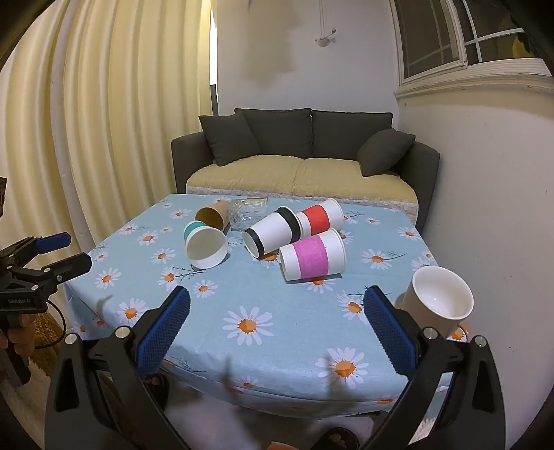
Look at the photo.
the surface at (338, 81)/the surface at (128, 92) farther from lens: the surface at (338, 81)
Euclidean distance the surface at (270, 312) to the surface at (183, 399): 50.8 cm
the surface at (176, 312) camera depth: 9.0 cm
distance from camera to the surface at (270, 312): 27.6 cm
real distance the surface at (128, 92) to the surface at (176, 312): 120.0 cm
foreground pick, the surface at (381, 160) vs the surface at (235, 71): the surface at (381, 160)
